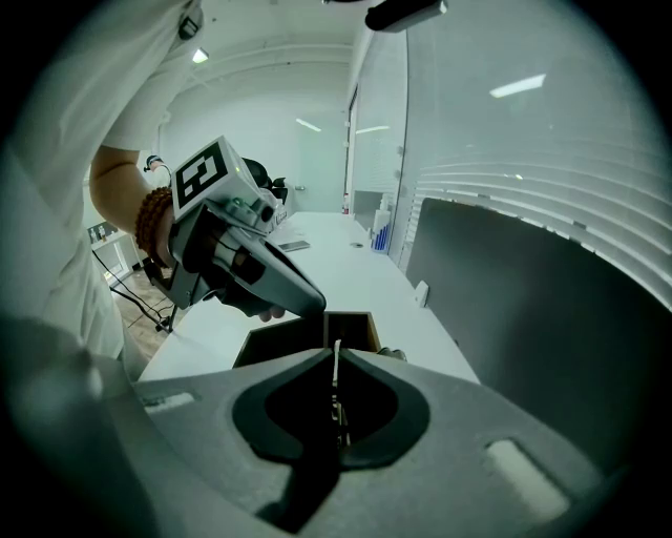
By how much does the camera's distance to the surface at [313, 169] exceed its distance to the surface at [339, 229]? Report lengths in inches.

~42.0 inches

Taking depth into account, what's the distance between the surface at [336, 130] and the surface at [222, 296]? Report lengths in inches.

~97.9 inches

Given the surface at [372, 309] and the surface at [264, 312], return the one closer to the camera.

the surface at [264, 312]

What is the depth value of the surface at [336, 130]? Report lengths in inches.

~68.7 inches

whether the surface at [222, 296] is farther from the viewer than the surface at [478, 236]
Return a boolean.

false

